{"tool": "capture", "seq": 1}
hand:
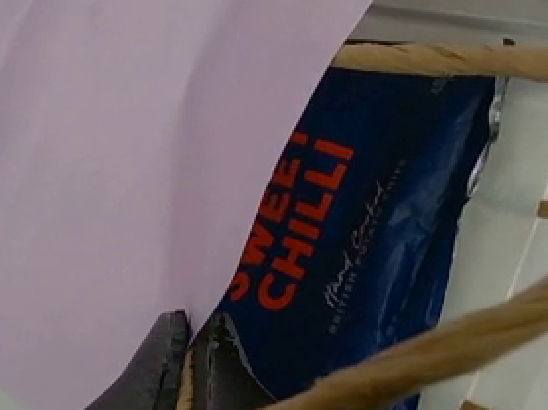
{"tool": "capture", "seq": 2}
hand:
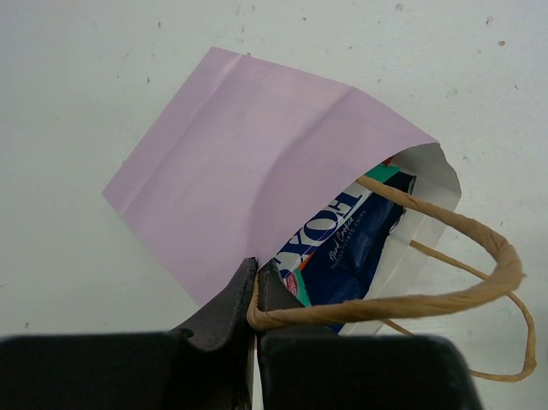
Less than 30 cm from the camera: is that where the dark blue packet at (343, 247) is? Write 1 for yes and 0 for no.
1

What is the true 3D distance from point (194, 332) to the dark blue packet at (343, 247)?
17.3 cm

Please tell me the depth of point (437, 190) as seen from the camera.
21.3 cm

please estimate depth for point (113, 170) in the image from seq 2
33.7 cm

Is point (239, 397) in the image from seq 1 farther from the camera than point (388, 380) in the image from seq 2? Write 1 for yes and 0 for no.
1

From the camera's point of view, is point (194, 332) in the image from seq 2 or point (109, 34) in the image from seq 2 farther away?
Point (109, 34) in the image from seq 2

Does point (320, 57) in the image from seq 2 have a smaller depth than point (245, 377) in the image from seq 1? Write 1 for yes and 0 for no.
0

